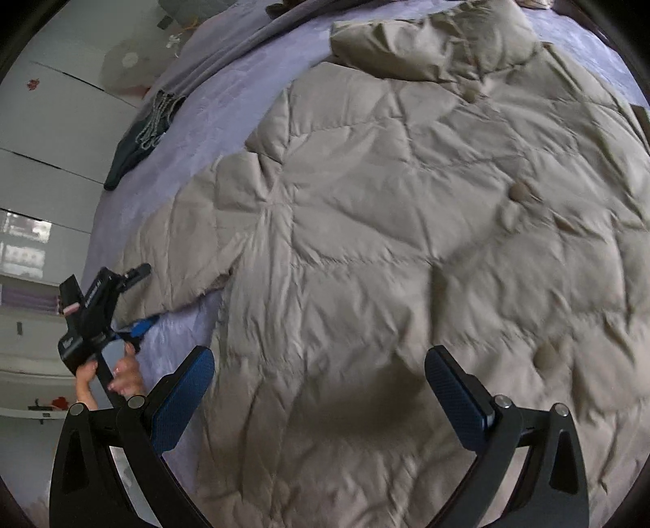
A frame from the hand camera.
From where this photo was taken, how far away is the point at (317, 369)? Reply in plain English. The z-distance from the camera to the point at (317, 369) is 6.5 inches.
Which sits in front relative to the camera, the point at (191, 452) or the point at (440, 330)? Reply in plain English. Of the point at (191, 452) and the point at (440, 330), nearest the camera position is the point at (440, 330).
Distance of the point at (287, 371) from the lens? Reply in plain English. In this image, the depth of the point at (287, 371) is roughly 6.9 inches.
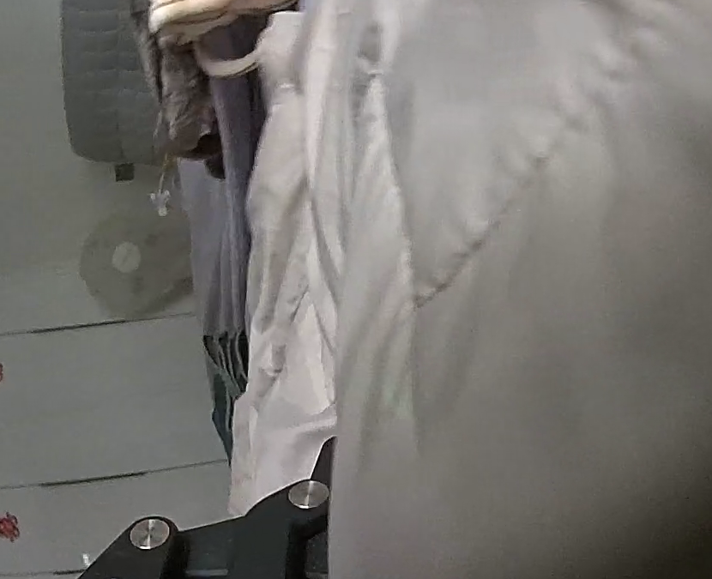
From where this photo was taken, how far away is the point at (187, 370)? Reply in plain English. The z-distance from the camera to the point at (187, 370) is 91.6 inches.
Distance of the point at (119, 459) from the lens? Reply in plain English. In this image, the depth of the point at (119, 459) is roughly 79.4 inches.
